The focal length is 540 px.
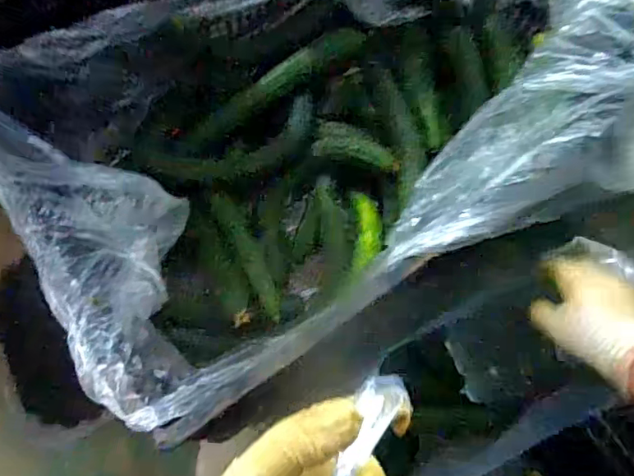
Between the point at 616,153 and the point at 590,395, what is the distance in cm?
23.8

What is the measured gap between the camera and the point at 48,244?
457 millimetres

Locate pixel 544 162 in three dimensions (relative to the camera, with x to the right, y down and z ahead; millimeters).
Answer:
(202, -68, 481)

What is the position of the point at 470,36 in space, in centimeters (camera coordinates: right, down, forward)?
(18.5, -24.2, 64.3)

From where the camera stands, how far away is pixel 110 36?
22.41 inches

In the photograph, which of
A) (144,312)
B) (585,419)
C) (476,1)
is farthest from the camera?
(476,1)

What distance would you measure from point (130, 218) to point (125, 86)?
176mm

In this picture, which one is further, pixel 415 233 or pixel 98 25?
pixel 98 25

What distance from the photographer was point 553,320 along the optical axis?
0.502 m

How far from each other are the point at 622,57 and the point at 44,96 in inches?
21.95

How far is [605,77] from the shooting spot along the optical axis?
493 millimetres

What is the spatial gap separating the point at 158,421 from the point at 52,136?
0.323 m

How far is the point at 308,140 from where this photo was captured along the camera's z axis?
664 mm

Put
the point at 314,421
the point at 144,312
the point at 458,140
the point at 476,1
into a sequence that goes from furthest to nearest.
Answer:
the point at 476,1 → the point at 458,140 → the point at 144,312 → the point at 314,421

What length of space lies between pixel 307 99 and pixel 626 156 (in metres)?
0.360

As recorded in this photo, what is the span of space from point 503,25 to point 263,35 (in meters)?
0.290

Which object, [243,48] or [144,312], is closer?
[144,312]

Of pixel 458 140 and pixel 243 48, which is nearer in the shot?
pixel 458 140

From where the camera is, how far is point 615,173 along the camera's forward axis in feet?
1.781

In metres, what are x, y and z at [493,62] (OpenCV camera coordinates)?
(0.210, -0.210, 0.638)

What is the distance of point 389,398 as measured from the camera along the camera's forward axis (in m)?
0.299

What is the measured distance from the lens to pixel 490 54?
0.638 metres

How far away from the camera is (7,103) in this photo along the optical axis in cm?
50.9
